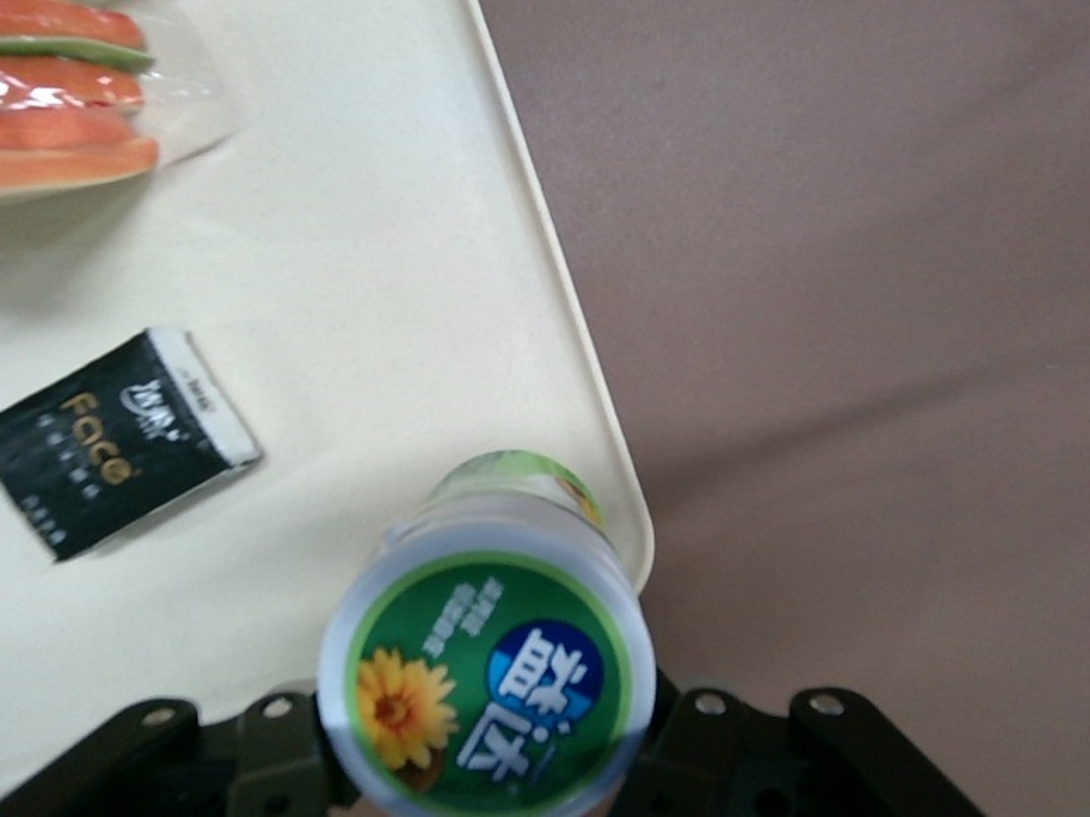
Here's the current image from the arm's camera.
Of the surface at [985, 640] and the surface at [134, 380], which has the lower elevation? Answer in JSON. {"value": "surface at [985, 640]"}
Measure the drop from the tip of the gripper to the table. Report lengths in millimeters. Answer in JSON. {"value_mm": 94}
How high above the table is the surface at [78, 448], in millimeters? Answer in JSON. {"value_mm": 30}
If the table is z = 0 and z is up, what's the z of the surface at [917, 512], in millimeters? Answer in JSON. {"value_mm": 0}
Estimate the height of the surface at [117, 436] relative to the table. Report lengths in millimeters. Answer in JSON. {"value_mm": 30}
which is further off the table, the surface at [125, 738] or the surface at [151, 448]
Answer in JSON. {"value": "surface at [125, 738]"}
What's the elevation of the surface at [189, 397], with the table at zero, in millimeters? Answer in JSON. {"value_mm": 26}
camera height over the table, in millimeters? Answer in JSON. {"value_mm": 240}
